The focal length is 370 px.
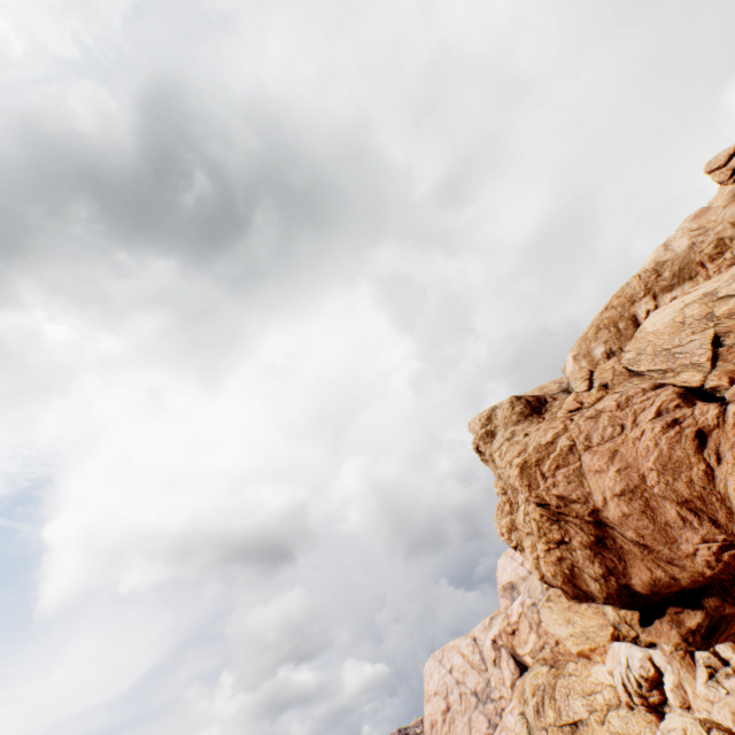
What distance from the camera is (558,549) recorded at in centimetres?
2719

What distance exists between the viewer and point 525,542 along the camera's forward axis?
102 feet

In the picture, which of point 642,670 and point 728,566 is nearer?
point 728,566

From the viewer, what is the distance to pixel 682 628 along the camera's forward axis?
76.0 feet

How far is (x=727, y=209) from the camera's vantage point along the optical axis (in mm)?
32500

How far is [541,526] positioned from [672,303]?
21.4 m

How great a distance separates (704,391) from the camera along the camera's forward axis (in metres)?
22.8

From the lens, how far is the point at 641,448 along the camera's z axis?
2278cm

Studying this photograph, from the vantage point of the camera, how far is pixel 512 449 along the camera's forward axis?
3475 centimetres

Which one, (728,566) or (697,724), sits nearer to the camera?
(728,566)

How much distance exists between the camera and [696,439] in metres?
20.7

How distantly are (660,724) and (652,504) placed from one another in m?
51.1

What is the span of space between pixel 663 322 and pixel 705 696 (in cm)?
4709

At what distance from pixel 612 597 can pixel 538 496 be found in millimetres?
7725

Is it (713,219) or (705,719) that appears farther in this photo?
(705,719)

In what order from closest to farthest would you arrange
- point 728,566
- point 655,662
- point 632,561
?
1. point 728,566
2. point 632,561
3. point 655,662

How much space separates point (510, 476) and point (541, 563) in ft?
24.4

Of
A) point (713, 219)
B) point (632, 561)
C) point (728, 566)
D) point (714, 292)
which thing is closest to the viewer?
point (728, 566)

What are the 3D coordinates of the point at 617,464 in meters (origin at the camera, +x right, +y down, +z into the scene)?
(16.12, 6.26, 23.72)

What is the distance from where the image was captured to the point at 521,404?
40.7 metres

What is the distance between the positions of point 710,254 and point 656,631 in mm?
28982

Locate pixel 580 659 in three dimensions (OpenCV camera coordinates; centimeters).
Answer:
(4014, 5508, 6925)

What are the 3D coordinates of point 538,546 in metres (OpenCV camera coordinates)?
(13.25, 13.88, 28.56)
